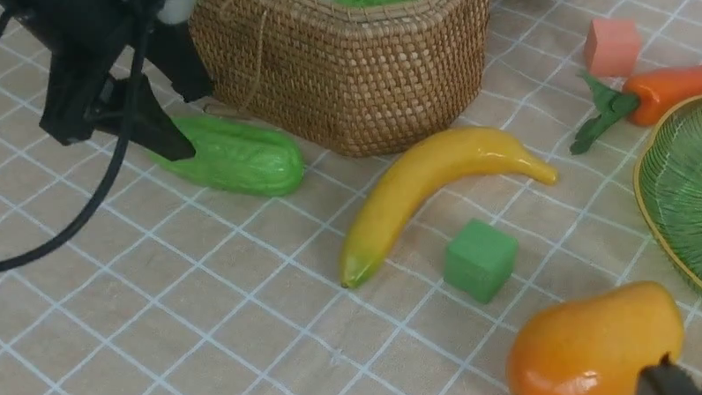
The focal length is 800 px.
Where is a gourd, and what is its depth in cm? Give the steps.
Position in the image: (247, 160)
Edges: (223, 189), (238, 121)
Span in pixels = √((238 - 223)² + (189 - 121)²) = 70 px
Actual span ≈ 5.0 cm
Distance = focal length × actual span / span in pixels = 800 × 5.0 / 70 = 57.1 cm
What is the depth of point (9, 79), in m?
0.69
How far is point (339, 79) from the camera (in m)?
0.55
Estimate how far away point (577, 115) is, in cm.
64.6
